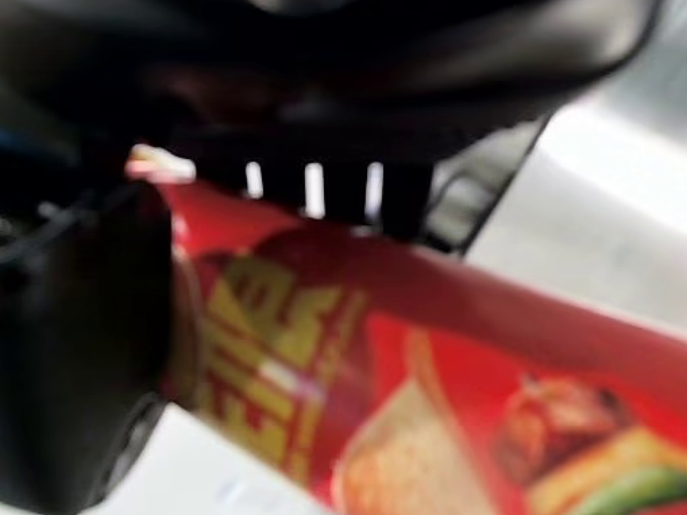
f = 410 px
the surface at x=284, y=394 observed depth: 0.06 metres.
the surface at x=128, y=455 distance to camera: 0.07 metres.
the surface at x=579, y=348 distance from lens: 0.07 metres.
